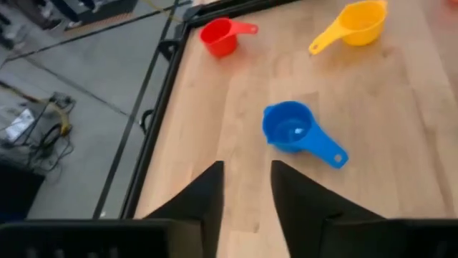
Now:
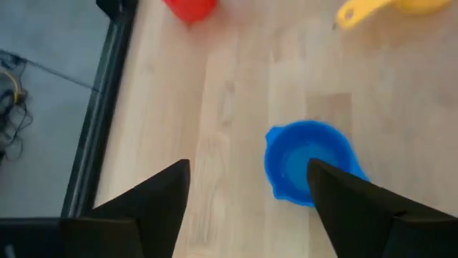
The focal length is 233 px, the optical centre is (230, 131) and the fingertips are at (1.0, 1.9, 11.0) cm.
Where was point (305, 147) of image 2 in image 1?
[289, 120]
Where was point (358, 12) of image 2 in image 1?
[320, 46]
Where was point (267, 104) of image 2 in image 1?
[268, 101]
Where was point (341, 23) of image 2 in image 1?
[311, 52]
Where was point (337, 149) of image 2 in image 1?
[306, 119]
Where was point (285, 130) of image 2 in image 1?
[276, 107]
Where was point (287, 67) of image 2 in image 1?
[281, 80]
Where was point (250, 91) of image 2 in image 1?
[257, 95]
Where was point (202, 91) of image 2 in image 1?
[226, 97]
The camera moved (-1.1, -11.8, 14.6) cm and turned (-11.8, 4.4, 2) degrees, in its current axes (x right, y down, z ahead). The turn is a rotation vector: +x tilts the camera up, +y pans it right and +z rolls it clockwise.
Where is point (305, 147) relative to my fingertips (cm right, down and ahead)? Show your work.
Match in image 1: (289, 120)
Lens distortion: small
Without the rotation = (289, 120) rotated by (11.8, -4.4, -2) degrees = (271, 70)
Parallax in y = 70 - 147 = -77 px
Pixels from centre = 70 - 131 = -61 px
Depth = (focal length · move down - pixels from centre · move ahead) / parallax = (233 · (-11.8) - (-61) · 14.6) / (-77) = (-2749.4 - (-890.6)) / (-77) = -1858.8 / (-77) = 24.1 cm
Right of the camera = (x - centre x) · depth / focal length = (305 - 230) · 24.1 / 233 = 7.8 cm
Down from the camera = (y - centre y) · depth / focal length = (147 - 131) · 24.1 / 233 = 1.7 cm
From the fingertips = (right, down, depth) - fingertips = (7.8, 1.7, 24.1) - (1.0, 1.9, 11.0) = (6.8, -0.2, 13.1) cm
Between the fingers? no
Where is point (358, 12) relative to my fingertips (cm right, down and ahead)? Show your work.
Match in image 1: (320, 46)
Lens distortion: small
Without the rotation = (320, 46) rotated by (11.8, -4.4, -2) degrees = (304, -14)
Parallax in x = 304 - 358 = -54 px
Pixels from centre = 304 - 230 = 74 px
Depth = (focal length · move right - pixels from centre · move ahead) / parallax = (233 · (-1.1) - 74 · 14.6) / (-54) = (-256.3 - 1080.4) / (-54) = -1336.7 / (-54) = 24.8 cm
Right of the camera ≈ 13.8 cm
Down from the camera ≈ -12.8 cm
From the fingertips = (right, down, depth) - fingertips = (13.8, -12.8, 24.8) - (1.0, 1.9, 11.0) = (12.8, -14.7, 13.8) cm
Between the fingers? no
